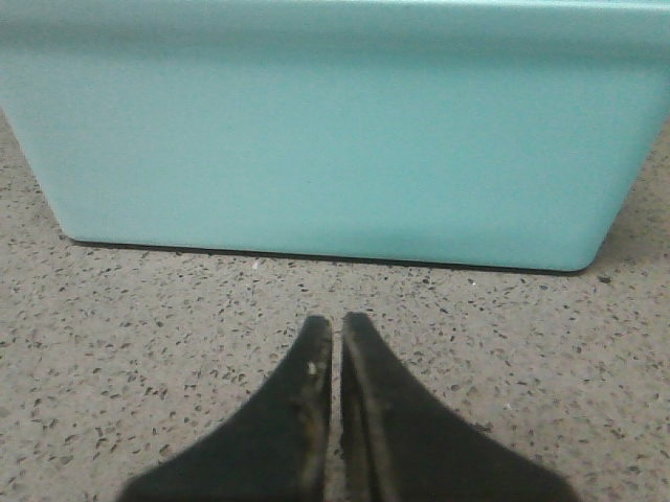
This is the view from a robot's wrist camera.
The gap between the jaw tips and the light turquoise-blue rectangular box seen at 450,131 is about 9.1 centimeters.
